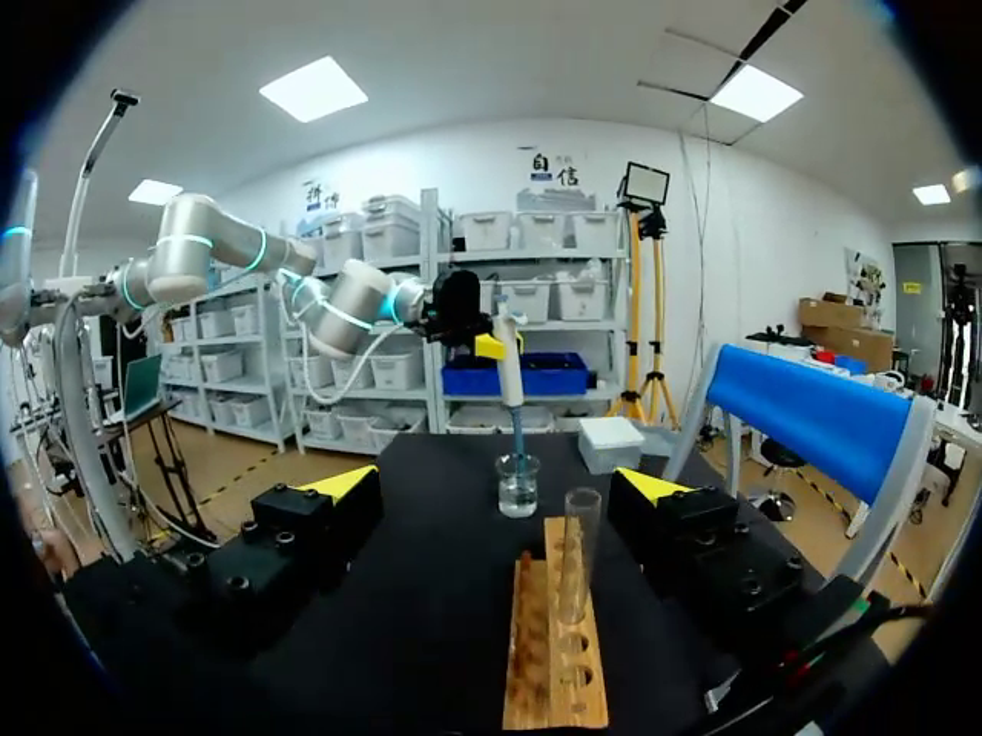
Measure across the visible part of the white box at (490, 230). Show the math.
True span ≈ 26.6 cm
Endpoints: (463, 233), (509, 229)
Span in pixels = √((509 − 463)² + (233 − 229)²) = 46 px
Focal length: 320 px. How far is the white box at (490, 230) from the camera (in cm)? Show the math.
Depth = focal length × true span ÷ span in pixels = 320 × 26.6 ÷ 46 = 185.0 cm
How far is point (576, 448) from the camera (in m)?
0.670
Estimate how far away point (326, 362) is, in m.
2.088
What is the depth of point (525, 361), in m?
2.282
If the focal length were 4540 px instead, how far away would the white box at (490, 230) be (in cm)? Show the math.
Depth = focal length × true span ÷ span in pixels = 4540 × 26.6 ÷ 46 = 2625.3 cm
